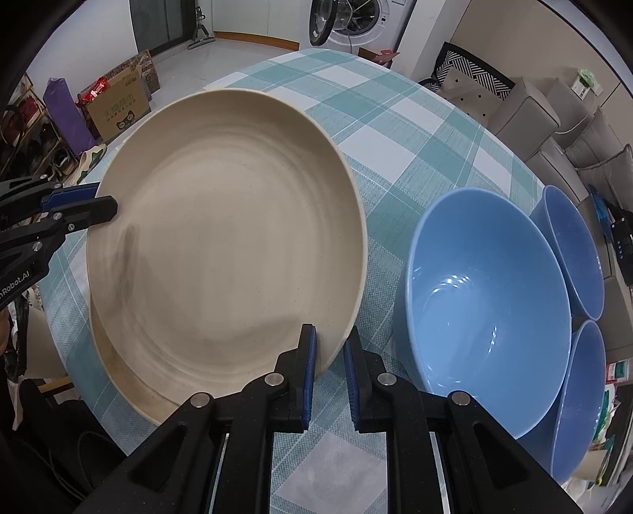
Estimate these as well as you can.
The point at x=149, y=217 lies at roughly 133 mm from the camera.
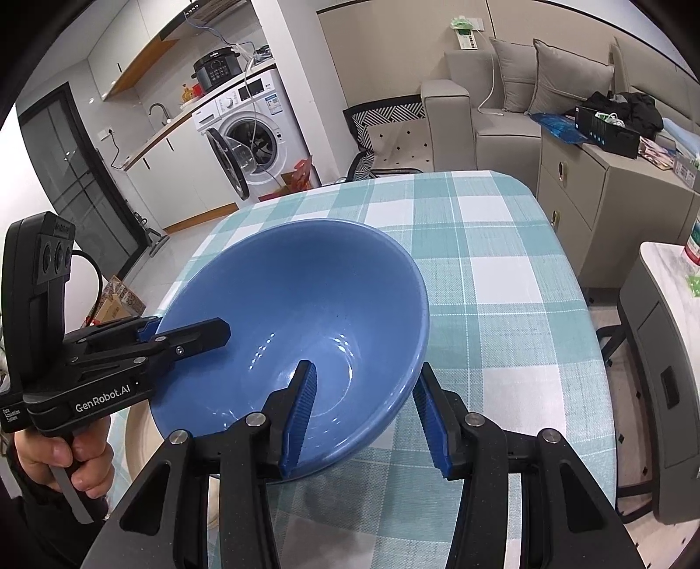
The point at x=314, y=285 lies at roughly 188 mm from the camera.
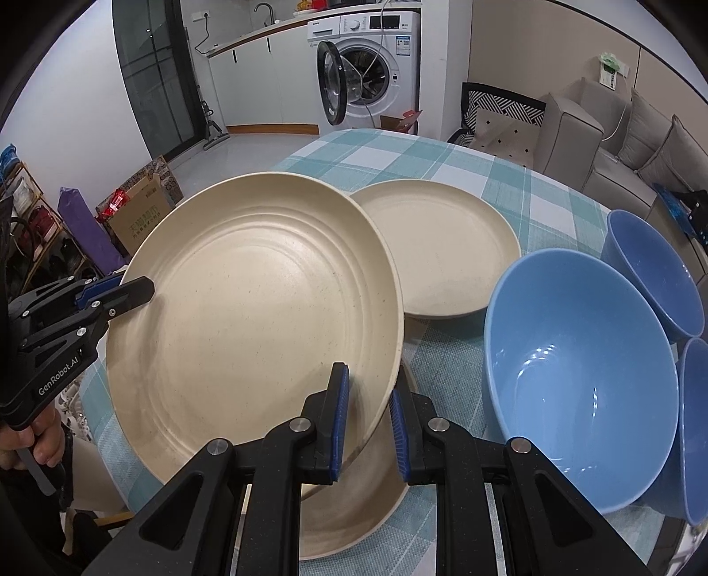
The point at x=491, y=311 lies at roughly 124 mm from the camera.
